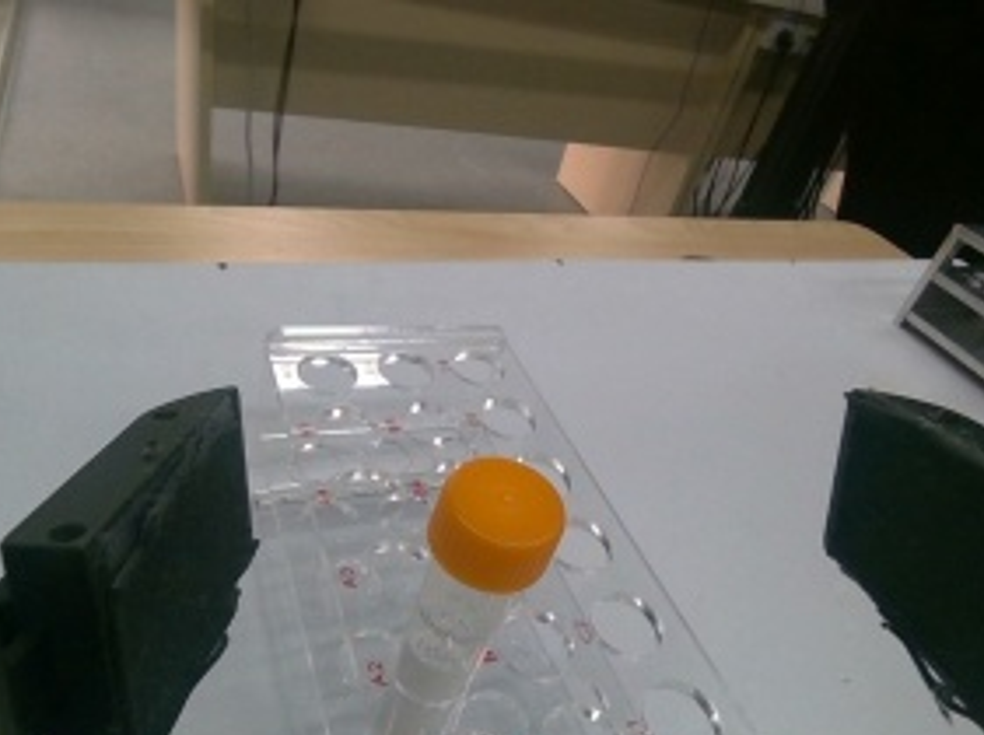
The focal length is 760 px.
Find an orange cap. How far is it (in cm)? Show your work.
Location: (495, 530)
Opposite edges: (473, 587), (520, 462)
Apparent size = √((520 - 473)² + (587 - 462)²) = 134 px
True size ≈ 2.2 cm
Distance from the camera = focal length · true size / apparent size = 760 · 2.2 / 134 = 12.5 cm
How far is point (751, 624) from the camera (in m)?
0.28
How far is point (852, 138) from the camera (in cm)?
143.4
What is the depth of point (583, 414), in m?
0.35
